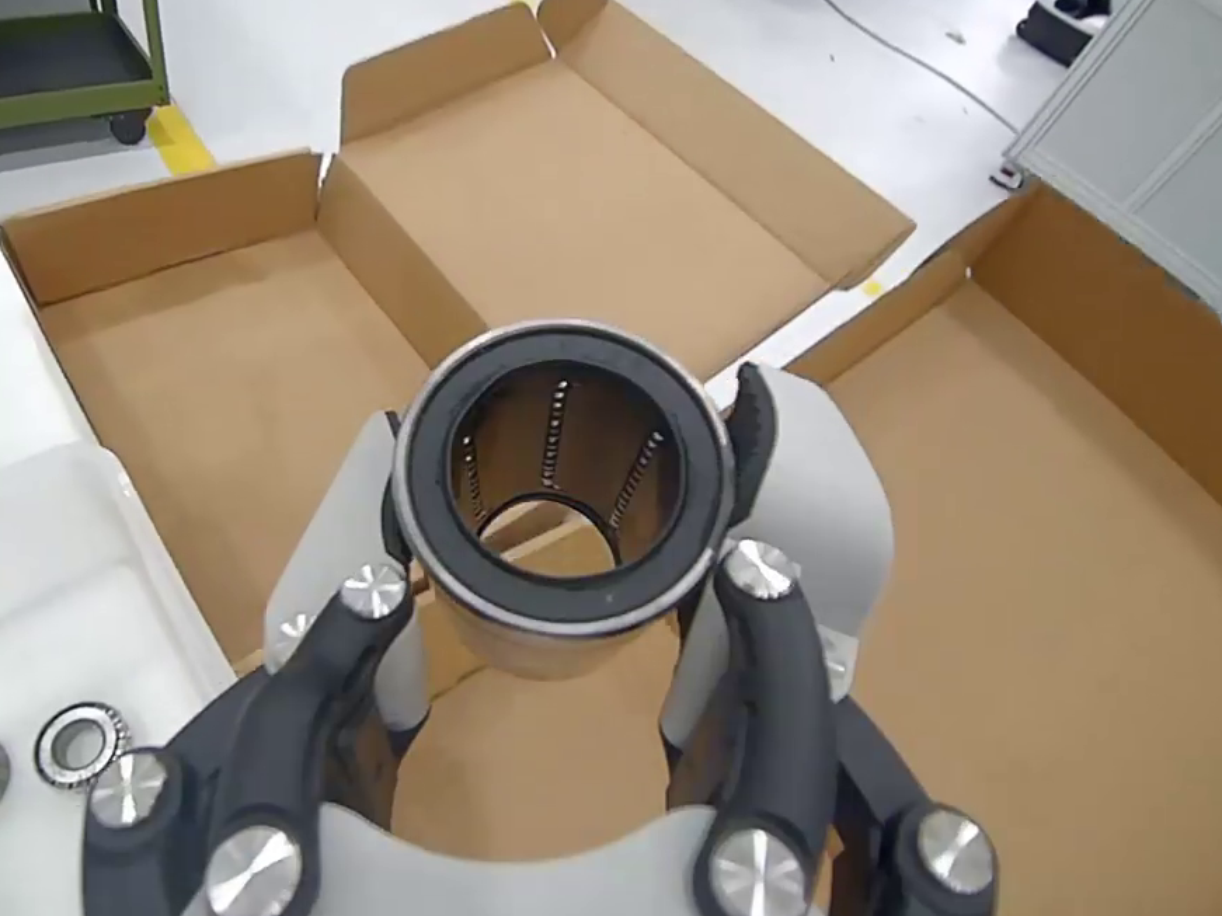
gripper aperture needed for the dark cylindrical bearing at (580, 417) in inches? Return JSON.
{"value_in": 1.9}
